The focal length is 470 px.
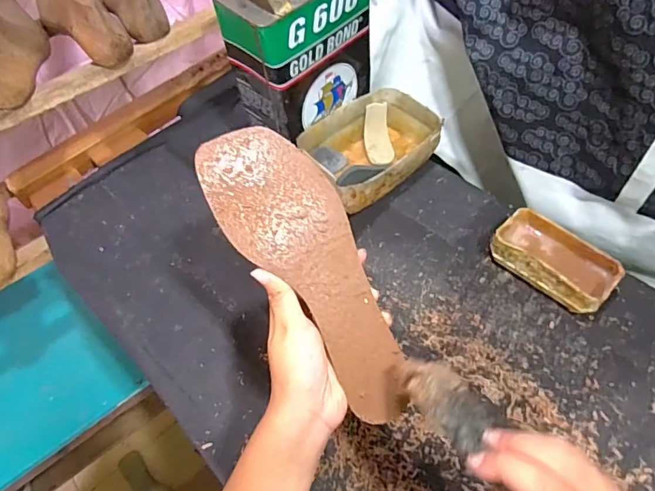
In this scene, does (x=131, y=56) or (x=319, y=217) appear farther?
(x=131, y=56)

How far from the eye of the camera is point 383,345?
1.146 ft

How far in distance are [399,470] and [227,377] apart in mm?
197

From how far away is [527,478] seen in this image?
0.777ft

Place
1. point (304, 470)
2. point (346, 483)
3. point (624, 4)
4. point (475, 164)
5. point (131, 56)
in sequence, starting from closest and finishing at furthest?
point (304, 470)
point (346, 483)
point (624, 4)
point (131, 56)
point (475, 164)

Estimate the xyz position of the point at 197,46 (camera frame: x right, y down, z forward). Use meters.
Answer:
(-0.316, -0.484, 1.112)

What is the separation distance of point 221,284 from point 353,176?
21.1 centimetres

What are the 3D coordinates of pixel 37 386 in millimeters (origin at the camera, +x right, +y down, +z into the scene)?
(-499, 241, 797)

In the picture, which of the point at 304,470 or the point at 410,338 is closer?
the point at 304,470

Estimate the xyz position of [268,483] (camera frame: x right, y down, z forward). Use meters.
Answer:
(-0.040, 0.160, 0.320)

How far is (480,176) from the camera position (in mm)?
889

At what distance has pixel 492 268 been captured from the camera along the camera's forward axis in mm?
565

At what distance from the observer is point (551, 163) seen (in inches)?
27.45

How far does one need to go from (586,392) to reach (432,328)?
0.16 metres

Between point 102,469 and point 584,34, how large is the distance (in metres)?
1.46

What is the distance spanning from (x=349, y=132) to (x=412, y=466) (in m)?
0.44

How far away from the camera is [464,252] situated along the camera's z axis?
0.58 m

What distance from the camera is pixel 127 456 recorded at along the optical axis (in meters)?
1.31

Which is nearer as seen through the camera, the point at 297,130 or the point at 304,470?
the point at 304,470

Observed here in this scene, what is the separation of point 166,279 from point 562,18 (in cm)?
59.9

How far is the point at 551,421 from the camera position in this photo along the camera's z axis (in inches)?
18.90

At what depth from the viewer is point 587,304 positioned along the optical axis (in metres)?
0.50

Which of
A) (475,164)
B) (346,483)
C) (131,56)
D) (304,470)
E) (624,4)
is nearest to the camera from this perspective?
(304,470)
